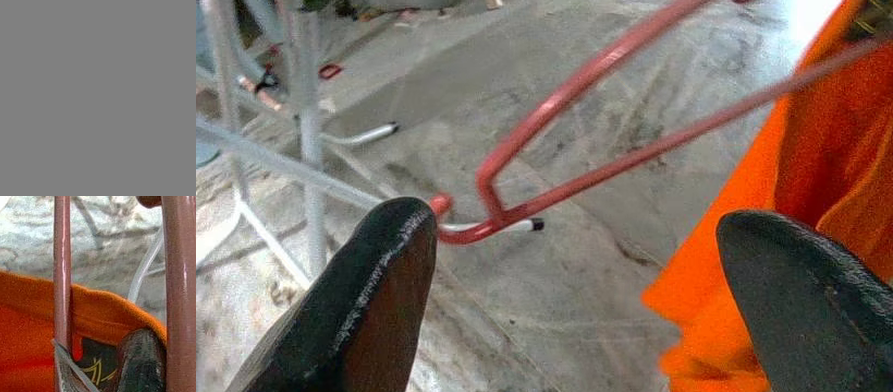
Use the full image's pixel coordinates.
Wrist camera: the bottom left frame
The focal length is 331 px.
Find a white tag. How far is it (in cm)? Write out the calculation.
Position in the image: (76, 389)
Opposite edges: (59, 391), (83, 371)
Apparent size = sqrt((83 - 59)^2 + (391 - 371)^2) = 31 px
True size: about 1.0 cm
Depth = focal length * true size / apparent size = 331 * 1.0 / 31 = 10.7 cm
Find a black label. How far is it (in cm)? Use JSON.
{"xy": [94, 359], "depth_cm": 12.1}
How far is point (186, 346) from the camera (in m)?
0.066
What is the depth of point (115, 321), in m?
0.116
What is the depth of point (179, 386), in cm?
6.5
